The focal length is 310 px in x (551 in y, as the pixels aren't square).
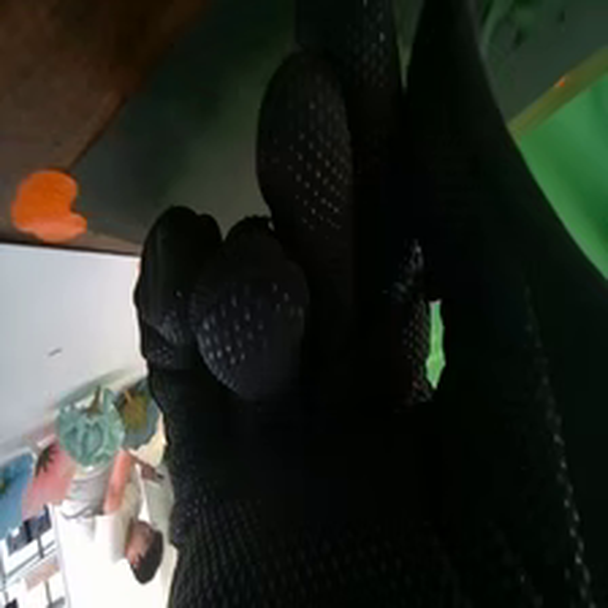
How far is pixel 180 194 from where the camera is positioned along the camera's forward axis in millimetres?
129

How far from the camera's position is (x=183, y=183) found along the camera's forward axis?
12.5 centimetres

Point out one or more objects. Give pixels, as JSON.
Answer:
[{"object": "teal bloom", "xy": [90, 430]}]
